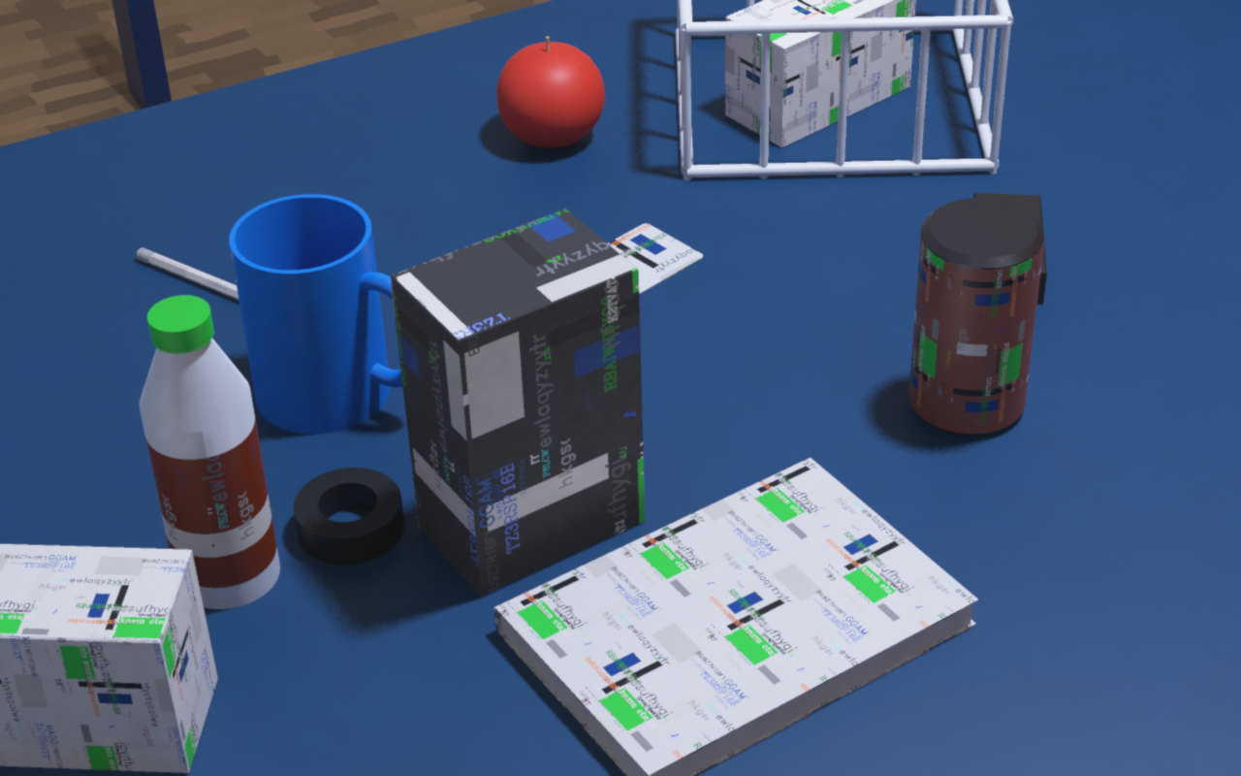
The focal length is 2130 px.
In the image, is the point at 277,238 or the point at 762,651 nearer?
the point at 762,651

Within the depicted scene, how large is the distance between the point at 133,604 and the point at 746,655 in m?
0.295

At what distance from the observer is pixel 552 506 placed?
3.609 feet

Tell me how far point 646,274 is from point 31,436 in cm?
38.4

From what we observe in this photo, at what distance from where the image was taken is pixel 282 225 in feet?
3.983

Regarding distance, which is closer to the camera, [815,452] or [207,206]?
[815,452]

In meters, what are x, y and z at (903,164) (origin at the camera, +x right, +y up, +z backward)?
(0.187, 0.148, -1.410)

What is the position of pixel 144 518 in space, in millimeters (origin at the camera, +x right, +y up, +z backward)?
(-260, -71, -1162)

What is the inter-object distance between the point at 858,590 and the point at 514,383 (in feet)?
0.674

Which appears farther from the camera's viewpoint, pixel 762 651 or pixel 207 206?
pixel 207 206

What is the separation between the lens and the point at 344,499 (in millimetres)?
1158

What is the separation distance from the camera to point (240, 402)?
3.426ft

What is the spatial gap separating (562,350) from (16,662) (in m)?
0.296

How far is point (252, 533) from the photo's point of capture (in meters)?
1.085

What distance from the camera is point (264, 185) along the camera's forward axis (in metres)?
1.426

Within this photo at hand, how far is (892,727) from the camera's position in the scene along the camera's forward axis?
1027 millimetres

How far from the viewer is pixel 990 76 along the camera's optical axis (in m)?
1.423
